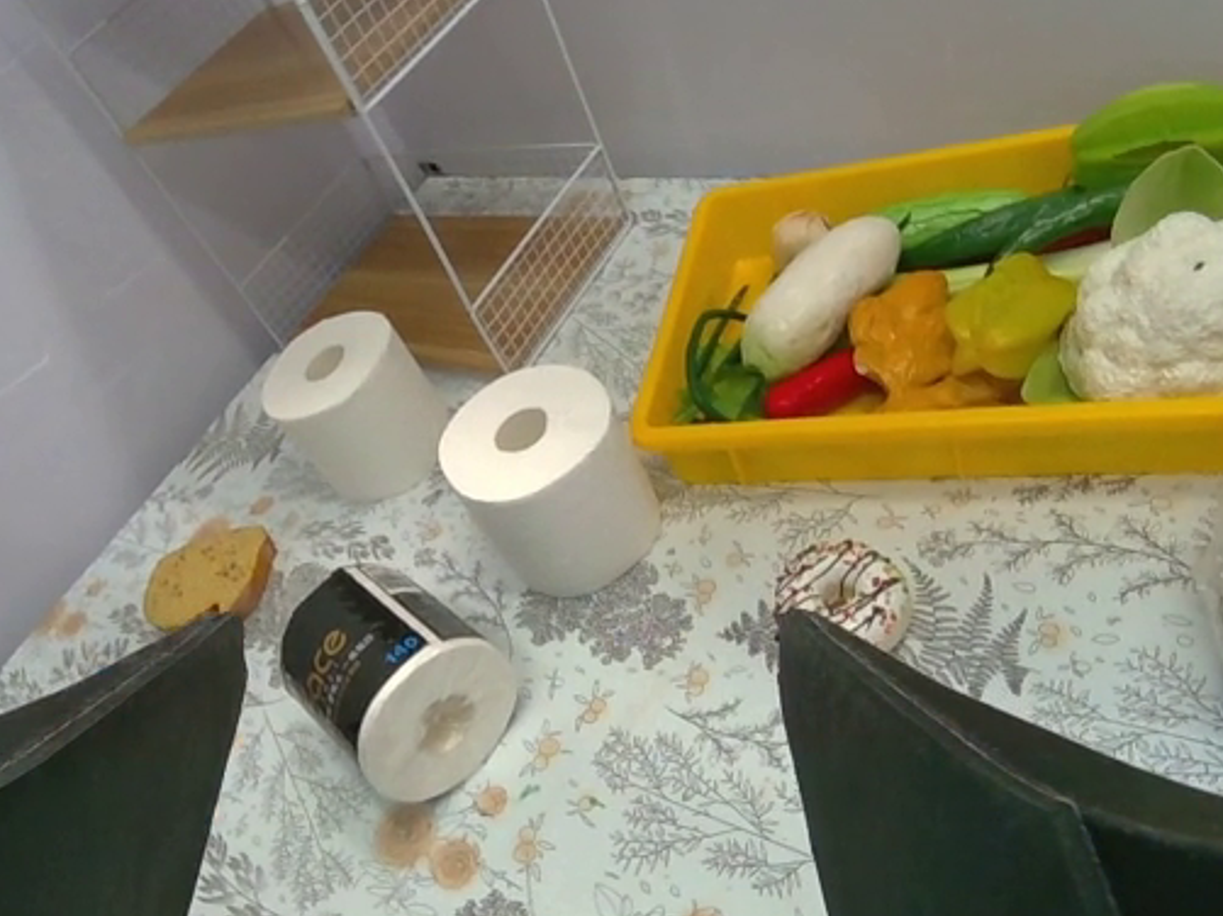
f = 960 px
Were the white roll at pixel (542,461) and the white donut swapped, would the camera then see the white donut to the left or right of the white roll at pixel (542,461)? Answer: left
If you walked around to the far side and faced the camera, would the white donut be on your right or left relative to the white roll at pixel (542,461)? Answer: left
